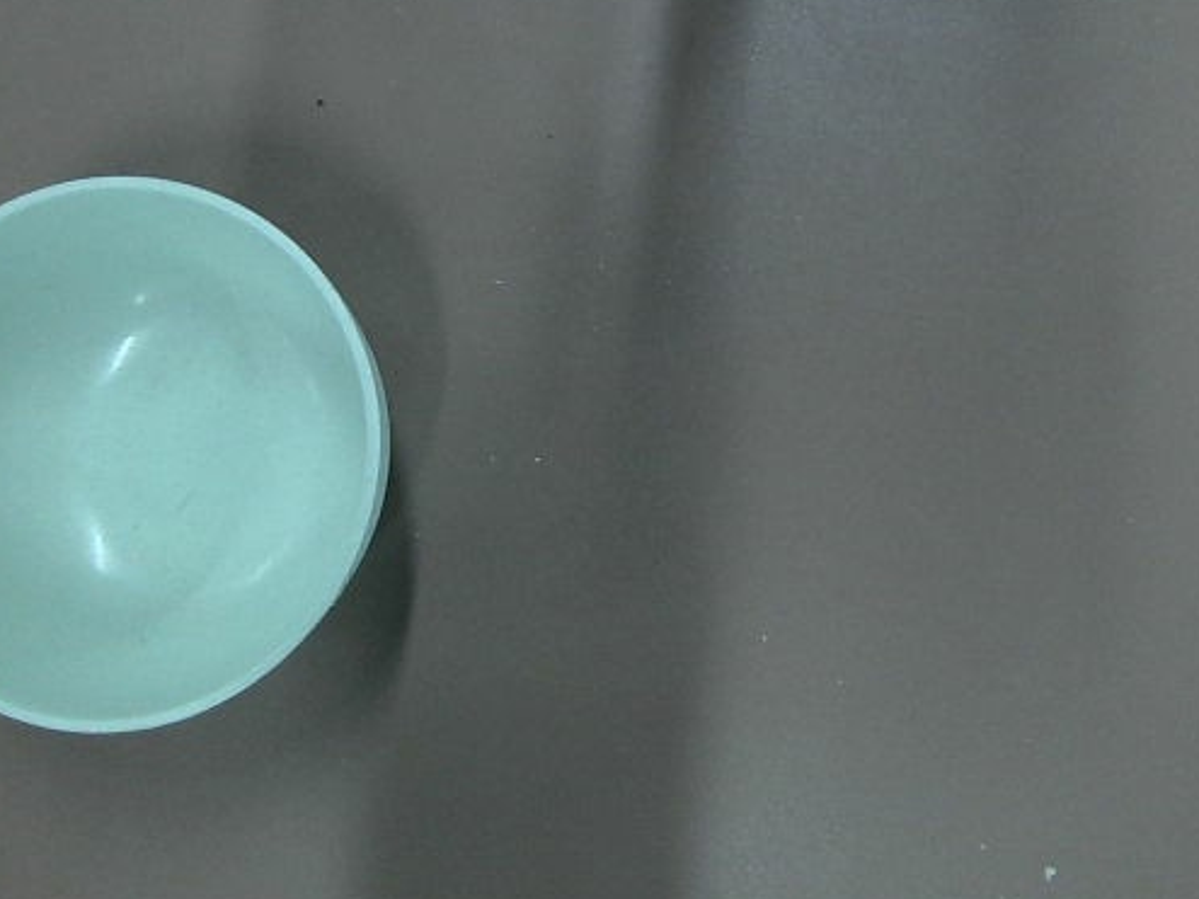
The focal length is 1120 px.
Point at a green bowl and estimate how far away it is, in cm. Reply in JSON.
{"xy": [163, 405], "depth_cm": 33.4}
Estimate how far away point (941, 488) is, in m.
0.321
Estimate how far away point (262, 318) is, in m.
0.329
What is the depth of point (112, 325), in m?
0.330
